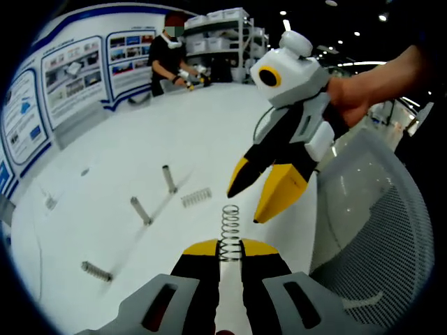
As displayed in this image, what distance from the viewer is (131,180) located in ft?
0.94

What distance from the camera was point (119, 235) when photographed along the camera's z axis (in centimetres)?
18.6

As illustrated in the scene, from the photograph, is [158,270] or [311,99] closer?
[311,99]

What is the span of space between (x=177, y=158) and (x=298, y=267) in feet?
1.10

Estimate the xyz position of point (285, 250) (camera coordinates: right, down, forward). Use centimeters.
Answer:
(8.5, 11.4, 17.7)

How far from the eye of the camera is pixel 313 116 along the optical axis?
0.11 metres

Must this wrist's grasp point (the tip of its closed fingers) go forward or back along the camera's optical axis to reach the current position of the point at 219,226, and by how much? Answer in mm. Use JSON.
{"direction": "forward", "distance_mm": 97}

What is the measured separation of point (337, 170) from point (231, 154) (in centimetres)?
24.7

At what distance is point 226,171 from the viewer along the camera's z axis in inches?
12.18

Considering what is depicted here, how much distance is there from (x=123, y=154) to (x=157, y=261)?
0.35m

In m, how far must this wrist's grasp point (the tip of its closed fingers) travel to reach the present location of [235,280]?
0.09

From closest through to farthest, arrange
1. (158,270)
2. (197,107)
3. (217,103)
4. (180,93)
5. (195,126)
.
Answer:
(158,270)
(195,126)
(197,107)
(217,103)
(180,93)

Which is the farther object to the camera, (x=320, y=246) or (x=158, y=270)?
(x=320, y=246)

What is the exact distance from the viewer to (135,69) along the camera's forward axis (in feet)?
5.21

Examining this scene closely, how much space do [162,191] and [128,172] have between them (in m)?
0.13

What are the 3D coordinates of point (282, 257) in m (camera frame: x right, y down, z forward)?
(0.078, 0.120, 0.169)

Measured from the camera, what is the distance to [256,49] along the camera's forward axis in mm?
2237

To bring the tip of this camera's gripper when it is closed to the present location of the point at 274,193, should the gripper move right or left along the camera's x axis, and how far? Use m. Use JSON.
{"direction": "right", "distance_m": 0.033}

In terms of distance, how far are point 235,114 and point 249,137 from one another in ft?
0.67

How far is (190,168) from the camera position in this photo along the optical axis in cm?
31.8

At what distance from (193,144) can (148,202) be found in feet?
0.67

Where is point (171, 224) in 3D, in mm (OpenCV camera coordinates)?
(-86, 84, 213)

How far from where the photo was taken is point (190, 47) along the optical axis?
1.93m

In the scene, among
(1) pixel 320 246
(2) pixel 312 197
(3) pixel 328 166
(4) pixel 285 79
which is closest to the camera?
(4) pixel 285 79

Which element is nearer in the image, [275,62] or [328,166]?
[275,62]

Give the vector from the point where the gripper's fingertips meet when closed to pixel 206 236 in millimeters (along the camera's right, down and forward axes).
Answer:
(-31, 37, 83)

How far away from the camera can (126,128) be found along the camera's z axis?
538 millimetres
